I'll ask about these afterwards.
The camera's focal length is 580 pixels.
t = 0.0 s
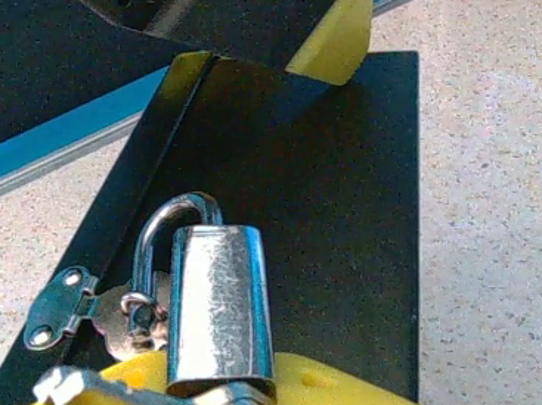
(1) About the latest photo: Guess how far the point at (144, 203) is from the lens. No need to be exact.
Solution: around 16 centimeters
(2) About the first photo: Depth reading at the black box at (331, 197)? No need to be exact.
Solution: around 15 centimeters
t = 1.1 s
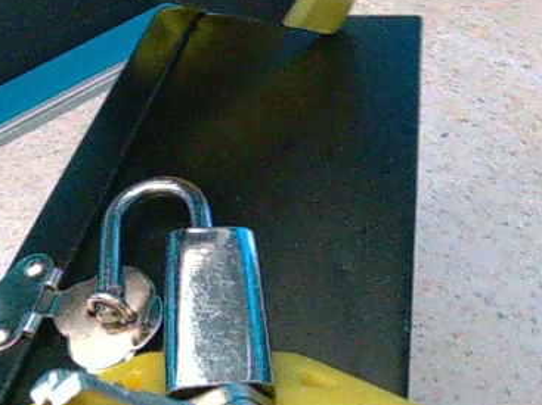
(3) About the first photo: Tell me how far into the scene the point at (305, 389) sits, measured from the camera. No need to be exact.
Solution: around 8 centimeters
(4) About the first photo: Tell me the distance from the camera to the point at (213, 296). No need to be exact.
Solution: around 9 centimeters
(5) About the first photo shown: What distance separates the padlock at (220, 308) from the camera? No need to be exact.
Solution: around 9 centimeters
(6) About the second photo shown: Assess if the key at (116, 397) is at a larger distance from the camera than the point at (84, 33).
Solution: no
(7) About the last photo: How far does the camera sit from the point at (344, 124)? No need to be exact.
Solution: around 15 centimeters
